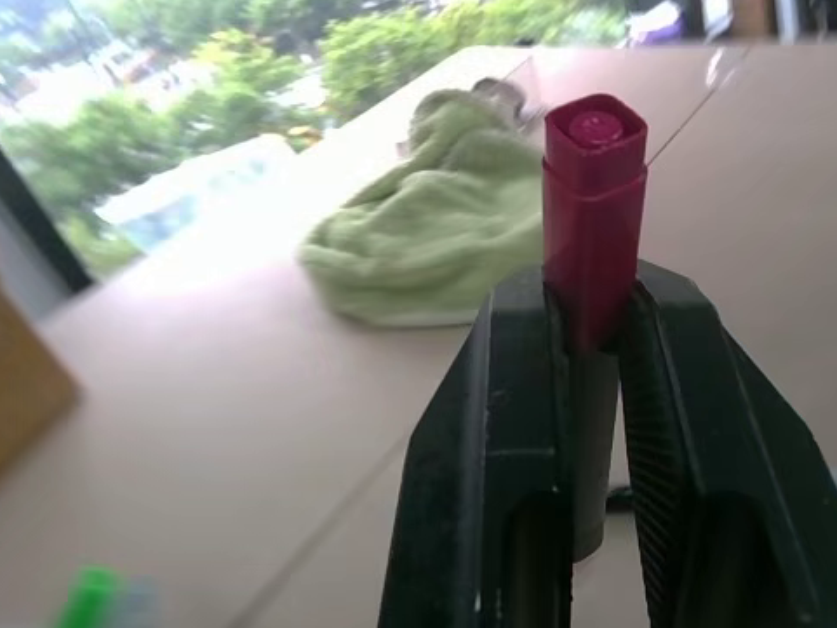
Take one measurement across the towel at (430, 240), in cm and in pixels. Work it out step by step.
Physical span ≈ 16.6 cm
Edge pixels: (363, 321), (519, 135)
Span in the image = √((519 − 363)² + (321 − 135)²) = 243 px
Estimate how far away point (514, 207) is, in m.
0.436
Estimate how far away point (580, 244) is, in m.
0.080
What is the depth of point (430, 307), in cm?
38.7
